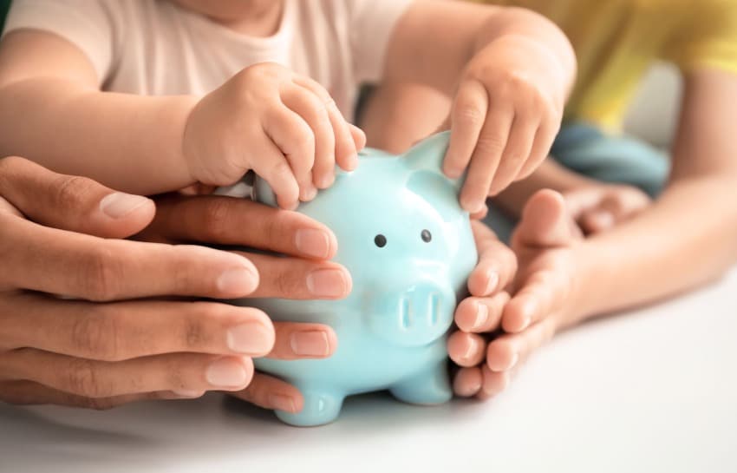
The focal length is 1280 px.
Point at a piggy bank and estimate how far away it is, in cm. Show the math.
Pixel: (387, 284)
Edges: (332, 419), (423, 141)
Apparent size = sqrt((423 - 332)^2 + (419 - 141)^2) = 293 px
Physical size ≈ 11.0 cm
Distance from the camera = focal length * physical size / apparent size = 1280 * 11.0 / 293 = 48.1 cm
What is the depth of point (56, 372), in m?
0.47
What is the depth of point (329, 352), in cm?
46.6
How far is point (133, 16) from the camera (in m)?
0.60
